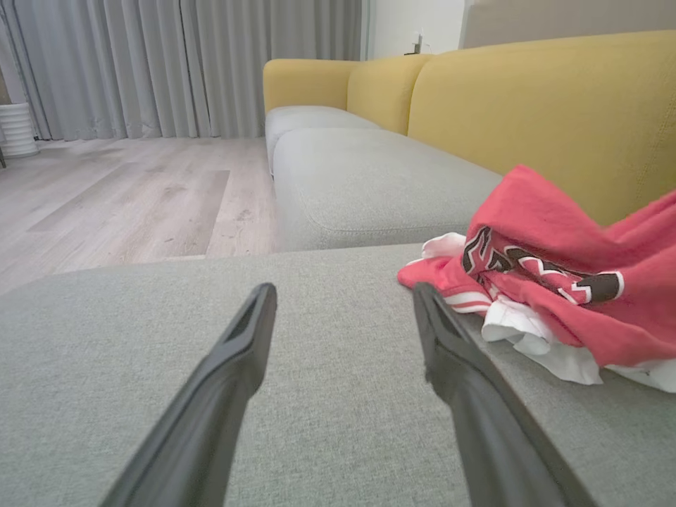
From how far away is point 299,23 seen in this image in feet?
10.184

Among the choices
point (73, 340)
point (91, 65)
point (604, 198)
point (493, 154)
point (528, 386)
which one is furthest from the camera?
point (91, 65)

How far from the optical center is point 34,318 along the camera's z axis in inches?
11.37

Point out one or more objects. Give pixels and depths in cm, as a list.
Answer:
- yellow backrest (598, 105): 67.1 cm

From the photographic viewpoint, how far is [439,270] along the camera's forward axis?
11.62 inches

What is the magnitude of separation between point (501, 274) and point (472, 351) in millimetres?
203

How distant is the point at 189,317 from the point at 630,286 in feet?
1.031

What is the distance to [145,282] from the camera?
341 mm

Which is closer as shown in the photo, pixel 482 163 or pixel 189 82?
pixel 482 163

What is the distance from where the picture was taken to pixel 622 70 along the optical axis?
0.629 meters

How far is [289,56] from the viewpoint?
3195 millimetres

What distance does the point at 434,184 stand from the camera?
707 mm

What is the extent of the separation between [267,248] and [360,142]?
480 mm

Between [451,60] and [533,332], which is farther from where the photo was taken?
[451,60]

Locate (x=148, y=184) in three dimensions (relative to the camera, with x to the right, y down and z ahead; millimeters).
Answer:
(-1032, -374, 1895)

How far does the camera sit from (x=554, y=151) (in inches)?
30.46

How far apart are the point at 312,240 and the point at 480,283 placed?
0.367 meters

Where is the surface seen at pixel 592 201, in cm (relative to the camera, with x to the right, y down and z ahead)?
(51.8, -10.7, 68.4)
